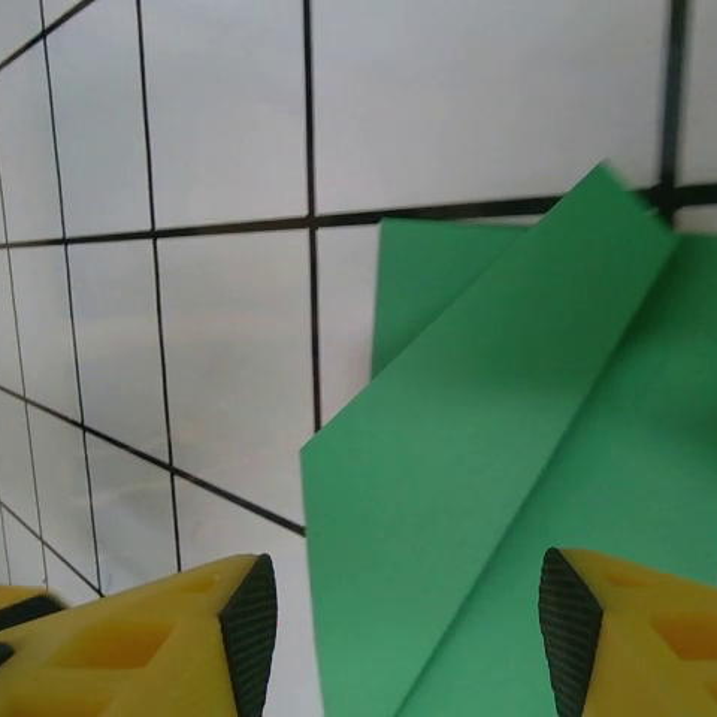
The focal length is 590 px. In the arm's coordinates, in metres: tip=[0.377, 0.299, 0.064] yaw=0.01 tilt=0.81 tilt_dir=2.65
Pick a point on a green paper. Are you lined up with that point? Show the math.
Green paper: pixel (423, 469)
Spot straight below the gripper: (562, 500)
Error right in the image ~ -0.027 m
Error up in the image ~ 0.006 m
Image right, in the arm's axes = (cos(yaw), sin(yaw)) = (cos(0.01), sin(0.01)) = (1.000, 0.010)
Image up, in the arm's axes = (-sin(yaw), cos(yaw)) = (-0.010, 1.000)
Move = error right * image right + error up * image up = -0.027 * (1.000, 0.010) + 0.006 * (-0.010, 1.000) = (-0.027, 0.006) m
Target = tip + move = (0.377, 0.299) + (-0.027, 0.006) = (0.350, 0.305) m
Distance to move = sqrt((-0.027)**2 + 0.006**2) = 0.028 m
Lined up (within 0.02 m)? 0.028 >= 0.02, so no
